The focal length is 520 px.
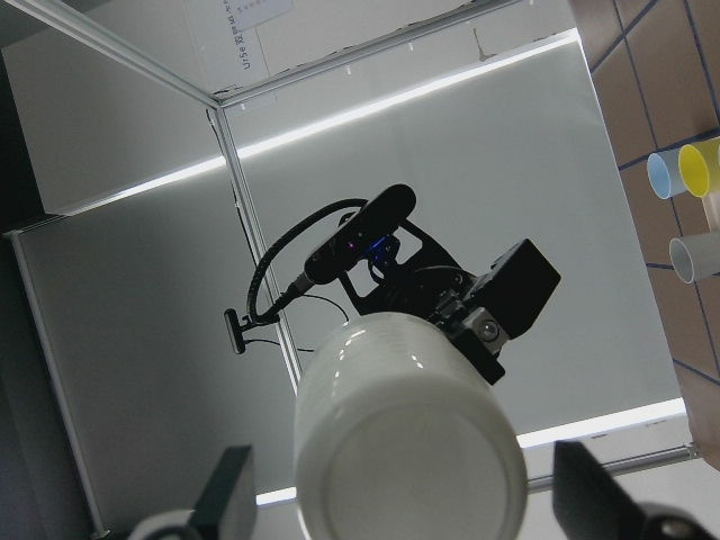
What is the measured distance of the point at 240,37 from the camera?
8.416ft

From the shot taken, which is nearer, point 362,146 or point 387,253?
point 387,253

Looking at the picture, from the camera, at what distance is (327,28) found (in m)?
2.486

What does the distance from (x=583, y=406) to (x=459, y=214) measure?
1060 millimetres

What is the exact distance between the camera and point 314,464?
144mm

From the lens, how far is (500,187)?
2.432 metres

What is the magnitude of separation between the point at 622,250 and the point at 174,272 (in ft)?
7.166

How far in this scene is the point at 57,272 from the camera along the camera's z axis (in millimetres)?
2873

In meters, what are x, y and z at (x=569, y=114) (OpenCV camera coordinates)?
(0.932, -0.701, 2.350)

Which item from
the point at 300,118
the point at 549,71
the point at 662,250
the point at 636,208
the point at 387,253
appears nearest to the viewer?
the point at 387,253

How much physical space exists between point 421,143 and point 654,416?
1639 millimetres

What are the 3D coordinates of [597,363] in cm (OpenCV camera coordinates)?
(107.9, 43.1, 239.7)

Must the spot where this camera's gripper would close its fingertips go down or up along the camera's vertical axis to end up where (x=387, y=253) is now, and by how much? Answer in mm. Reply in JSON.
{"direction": "up", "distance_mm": 69}

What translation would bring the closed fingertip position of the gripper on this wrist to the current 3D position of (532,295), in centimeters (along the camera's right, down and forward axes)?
(7.0, -4.5, 9.2)

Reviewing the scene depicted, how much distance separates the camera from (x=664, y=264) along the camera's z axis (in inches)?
45.17

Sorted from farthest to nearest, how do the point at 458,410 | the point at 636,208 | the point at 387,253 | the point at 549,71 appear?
1. the point at 549,71
2. the point at 636,208
3. the point at 387,253
4. the point at 458,410

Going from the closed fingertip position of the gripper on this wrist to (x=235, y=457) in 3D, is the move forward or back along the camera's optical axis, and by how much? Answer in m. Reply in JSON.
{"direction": "back", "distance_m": 0.021}

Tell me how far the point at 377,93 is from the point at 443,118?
1.113ft

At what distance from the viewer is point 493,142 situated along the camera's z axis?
2.422m

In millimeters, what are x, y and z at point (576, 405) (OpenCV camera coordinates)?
(993, 629, 2425)

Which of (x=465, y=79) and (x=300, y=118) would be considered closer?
(x=465, y=79)

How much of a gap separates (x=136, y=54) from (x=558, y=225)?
1941 mm

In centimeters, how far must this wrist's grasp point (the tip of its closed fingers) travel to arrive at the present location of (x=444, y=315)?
11.6

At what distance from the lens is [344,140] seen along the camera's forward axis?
8.354ft

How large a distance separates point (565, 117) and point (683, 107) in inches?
62.48

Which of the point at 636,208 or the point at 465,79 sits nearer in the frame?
the point at 636,208

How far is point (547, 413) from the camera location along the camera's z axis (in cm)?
245.1
